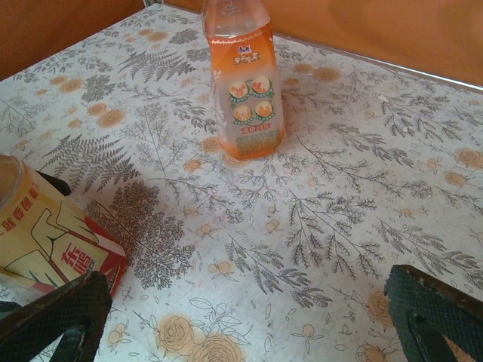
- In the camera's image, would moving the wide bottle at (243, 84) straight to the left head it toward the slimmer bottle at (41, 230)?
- Yes
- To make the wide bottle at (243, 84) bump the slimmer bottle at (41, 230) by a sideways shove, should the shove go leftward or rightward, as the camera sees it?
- Leftward
